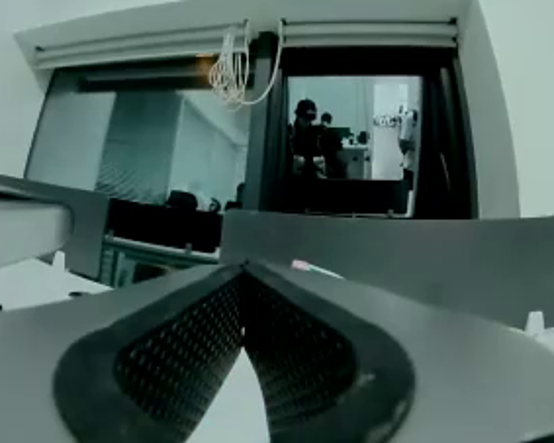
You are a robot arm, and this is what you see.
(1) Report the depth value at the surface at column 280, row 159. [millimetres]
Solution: 1156
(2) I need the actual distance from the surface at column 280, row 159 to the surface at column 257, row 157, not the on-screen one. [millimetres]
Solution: 143
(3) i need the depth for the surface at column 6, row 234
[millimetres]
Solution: 114
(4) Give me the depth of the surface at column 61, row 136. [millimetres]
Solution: 1410
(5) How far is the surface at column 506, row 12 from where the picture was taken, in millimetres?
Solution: 698
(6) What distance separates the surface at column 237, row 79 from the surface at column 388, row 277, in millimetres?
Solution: 848
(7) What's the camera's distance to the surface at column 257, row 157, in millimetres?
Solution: 1042
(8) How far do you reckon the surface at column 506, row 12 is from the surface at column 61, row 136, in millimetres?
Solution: 2180
